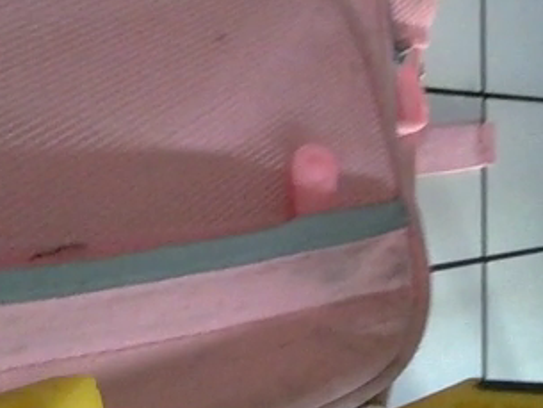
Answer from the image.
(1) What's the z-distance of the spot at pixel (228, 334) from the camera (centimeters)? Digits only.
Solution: 17.8
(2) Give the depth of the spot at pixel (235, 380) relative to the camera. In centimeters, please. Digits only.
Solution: 16.8
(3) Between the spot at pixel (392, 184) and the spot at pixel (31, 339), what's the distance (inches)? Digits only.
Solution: 4.3
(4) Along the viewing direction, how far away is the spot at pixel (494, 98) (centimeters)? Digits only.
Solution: 42.5
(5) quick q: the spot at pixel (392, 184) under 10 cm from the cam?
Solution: no
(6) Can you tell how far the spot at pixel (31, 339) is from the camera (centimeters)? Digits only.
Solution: 15.6
